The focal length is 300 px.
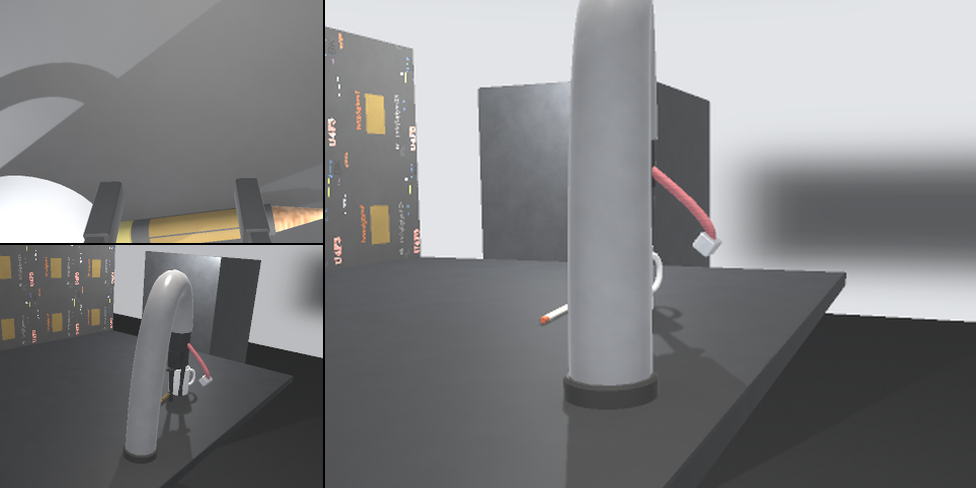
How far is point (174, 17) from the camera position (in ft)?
0.34

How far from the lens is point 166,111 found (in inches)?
4.96

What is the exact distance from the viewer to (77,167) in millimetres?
152

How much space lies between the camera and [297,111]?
0.388 ft

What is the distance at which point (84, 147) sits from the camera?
0.470 ft

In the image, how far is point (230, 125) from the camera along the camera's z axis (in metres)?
0.13

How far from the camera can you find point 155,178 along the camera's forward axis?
151mm

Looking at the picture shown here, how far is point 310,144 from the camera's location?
12.8cm

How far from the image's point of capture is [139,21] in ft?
0.35

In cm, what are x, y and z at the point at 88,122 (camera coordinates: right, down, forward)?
(-3.1, 0.1, 13.4)
